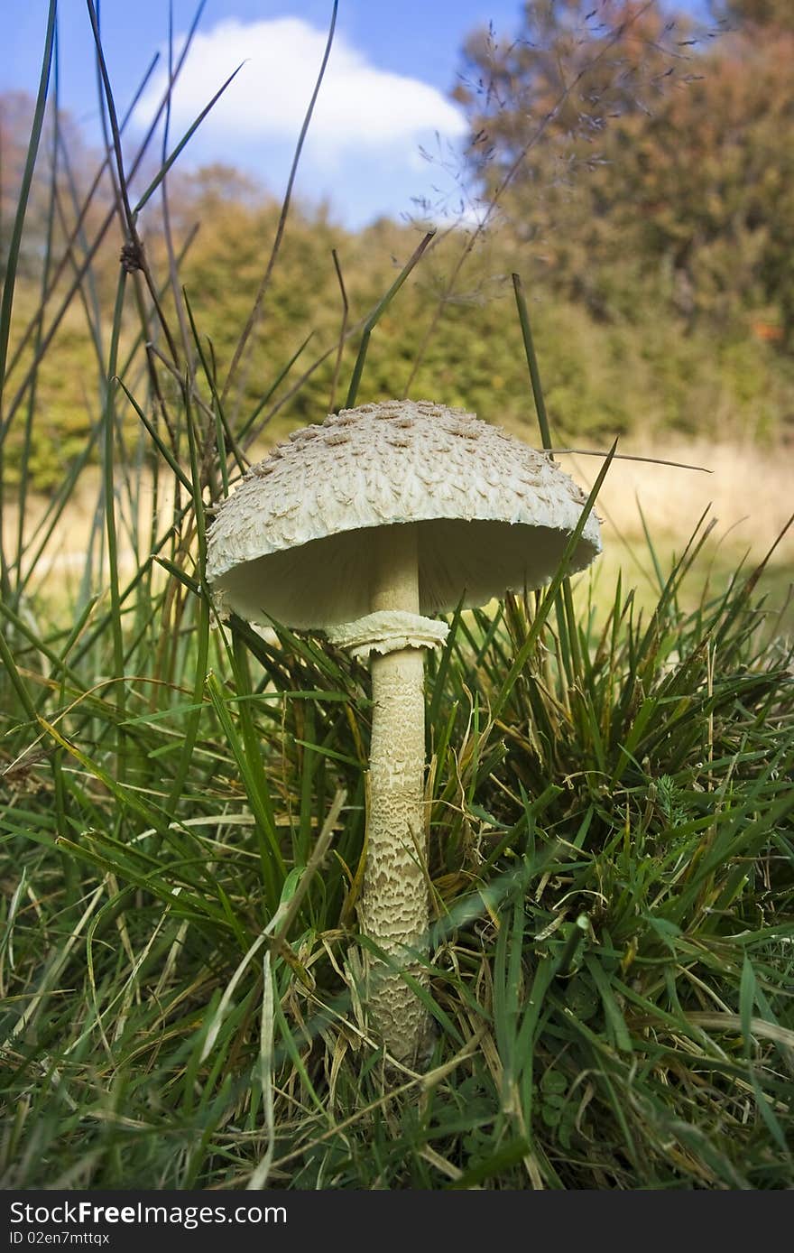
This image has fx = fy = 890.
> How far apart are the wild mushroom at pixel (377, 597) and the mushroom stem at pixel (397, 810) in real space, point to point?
Around 81 millimeters
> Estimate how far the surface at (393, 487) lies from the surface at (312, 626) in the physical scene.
Around 129 millimeters
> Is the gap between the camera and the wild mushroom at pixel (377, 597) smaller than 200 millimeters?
No
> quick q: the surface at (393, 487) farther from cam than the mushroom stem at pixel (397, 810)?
No
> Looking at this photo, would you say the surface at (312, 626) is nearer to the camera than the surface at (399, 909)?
No
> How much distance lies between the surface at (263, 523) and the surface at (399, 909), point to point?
Around 152 millimeters
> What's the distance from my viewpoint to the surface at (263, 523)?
Around 295 millimeters
